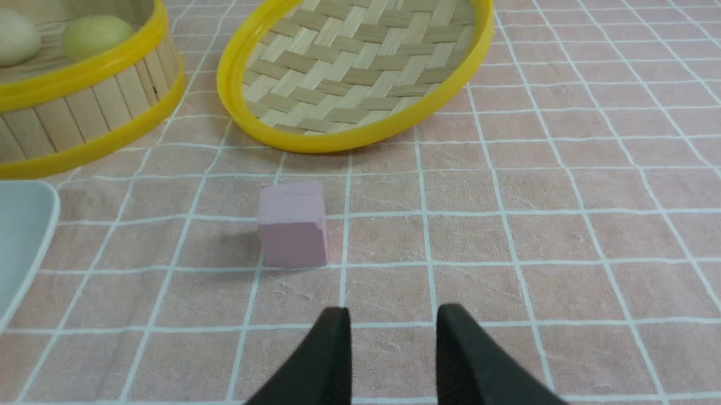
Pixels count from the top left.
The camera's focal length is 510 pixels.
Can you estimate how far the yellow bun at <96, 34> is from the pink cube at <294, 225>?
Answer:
25.6 cm
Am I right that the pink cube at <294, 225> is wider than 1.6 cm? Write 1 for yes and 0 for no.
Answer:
1
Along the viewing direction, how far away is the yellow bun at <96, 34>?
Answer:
39.2 cm
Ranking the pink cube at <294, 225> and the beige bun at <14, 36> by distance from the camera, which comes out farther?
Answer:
The beige bun
